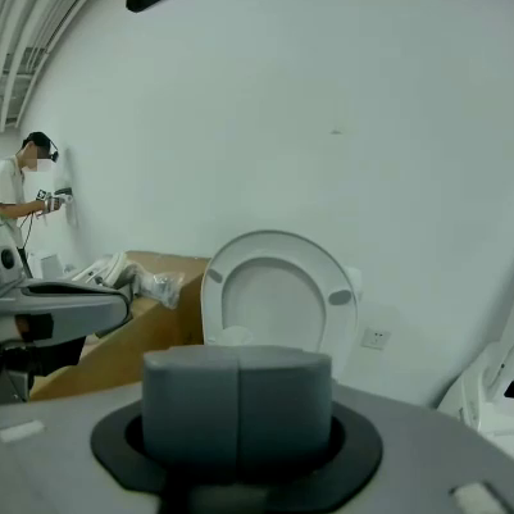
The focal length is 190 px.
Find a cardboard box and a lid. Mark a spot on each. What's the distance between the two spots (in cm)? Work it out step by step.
Cardboard box: pixel (112, 359), depth ~ 37.0 cm
Lid: pixel (271, 286), depth ~ 39.6 cm
Difference in the image plane ~ 38.8 cm
Depth difference = 39.6 - 37.0 = 2.6 cm
Distance = sqrt(difference in the image plane**2 + depth difference**2) = sqrt(38.8**2 + 2.6**2) = 38.9 cm
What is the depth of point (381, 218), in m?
0.417
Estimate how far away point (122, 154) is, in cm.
71.9
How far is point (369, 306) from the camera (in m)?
0.525
